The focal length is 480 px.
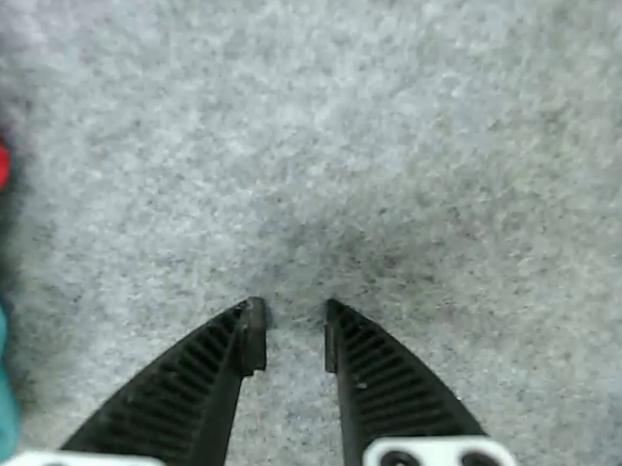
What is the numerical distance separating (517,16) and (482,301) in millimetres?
64

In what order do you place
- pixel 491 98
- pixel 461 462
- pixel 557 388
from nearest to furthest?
pixel 461 462
pixel 491 98
pixel 557 388

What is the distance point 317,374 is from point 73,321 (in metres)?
0.06

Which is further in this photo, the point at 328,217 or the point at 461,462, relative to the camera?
the point at 328,217

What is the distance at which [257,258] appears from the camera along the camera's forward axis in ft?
0.37

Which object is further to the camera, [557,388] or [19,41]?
[557,388]

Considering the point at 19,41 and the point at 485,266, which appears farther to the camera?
the point at 485,266

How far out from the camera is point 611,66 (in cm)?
10.0

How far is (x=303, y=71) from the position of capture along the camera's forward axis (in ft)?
0.32

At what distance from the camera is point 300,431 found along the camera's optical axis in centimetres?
13.7

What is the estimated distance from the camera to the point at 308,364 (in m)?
0.13

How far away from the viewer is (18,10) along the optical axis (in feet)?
0.29

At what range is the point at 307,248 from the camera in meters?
0.11

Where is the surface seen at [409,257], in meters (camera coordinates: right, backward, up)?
(0.023, -0.116, -0.006)

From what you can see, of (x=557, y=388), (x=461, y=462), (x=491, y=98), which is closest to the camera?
(x=461, y=462)

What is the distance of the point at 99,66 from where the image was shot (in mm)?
95

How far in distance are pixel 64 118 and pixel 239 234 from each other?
4.4cm

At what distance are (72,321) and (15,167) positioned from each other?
1.58 inches

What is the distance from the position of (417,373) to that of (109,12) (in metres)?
0.09

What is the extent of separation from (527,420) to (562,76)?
94mm

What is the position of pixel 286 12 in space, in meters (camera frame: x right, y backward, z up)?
(-0.005, -0.092, 0.042)

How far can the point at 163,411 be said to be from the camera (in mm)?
87

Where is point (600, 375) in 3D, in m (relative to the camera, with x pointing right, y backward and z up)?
(0.078, -0.135, -0.039)
